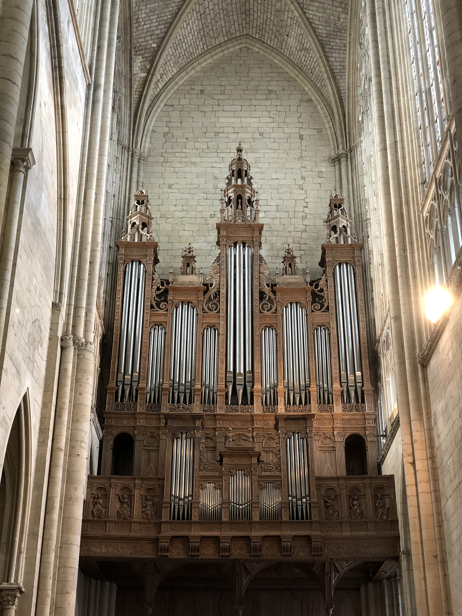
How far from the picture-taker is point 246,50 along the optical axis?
26.0 meters

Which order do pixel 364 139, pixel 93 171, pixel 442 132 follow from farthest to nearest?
pixel 364 139, pixel 93 171, pixel 442 132

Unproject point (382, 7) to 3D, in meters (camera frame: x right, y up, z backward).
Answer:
(3.51, 6.96, -17.70)

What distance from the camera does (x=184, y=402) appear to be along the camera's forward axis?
59.9 ft

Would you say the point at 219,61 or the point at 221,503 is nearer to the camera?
the point at 221,503

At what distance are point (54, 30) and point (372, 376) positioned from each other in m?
10.9

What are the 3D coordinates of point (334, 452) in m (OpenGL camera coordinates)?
(2.41, -3.37, -17.78)

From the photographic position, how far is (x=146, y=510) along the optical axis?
49.3 ft

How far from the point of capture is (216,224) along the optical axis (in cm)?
2034

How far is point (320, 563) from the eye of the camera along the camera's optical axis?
50.0ft

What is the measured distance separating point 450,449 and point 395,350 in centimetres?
281

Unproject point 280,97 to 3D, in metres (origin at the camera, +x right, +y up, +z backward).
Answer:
(1.62, 6.91, -25.08)

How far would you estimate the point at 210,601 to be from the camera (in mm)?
17750

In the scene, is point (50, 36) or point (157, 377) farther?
point (157, 377)

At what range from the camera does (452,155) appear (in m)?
12.3

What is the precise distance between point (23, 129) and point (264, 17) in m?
16.2

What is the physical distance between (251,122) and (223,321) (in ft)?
27.5

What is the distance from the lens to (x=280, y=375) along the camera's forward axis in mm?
18516

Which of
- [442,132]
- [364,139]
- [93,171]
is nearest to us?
[442,132]

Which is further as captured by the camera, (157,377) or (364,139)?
(364,139)

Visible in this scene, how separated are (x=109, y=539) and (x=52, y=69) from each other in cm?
879

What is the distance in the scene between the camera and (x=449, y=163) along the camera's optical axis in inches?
496

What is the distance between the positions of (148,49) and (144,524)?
15.8m
